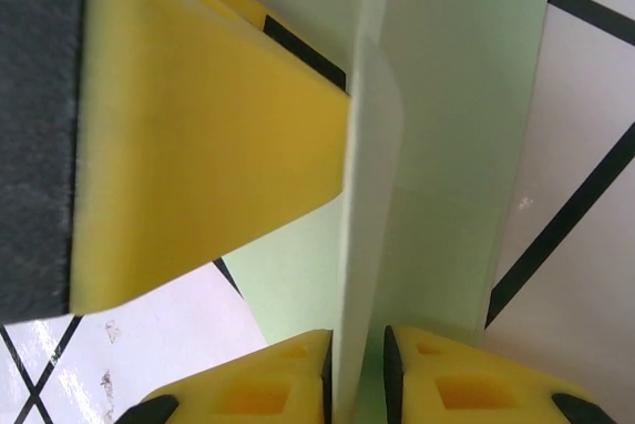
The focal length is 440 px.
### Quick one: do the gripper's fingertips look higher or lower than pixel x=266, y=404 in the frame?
Higher

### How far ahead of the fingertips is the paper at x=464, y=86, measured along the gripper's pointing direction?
0.027 metres

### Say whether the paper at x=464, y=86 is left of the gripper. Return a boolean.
False

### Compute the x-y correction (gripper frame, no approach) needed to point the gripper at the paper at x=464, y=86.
Right 0.022 metres, up 0.050 metres

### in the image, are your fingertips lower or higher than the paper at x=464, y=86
Lower

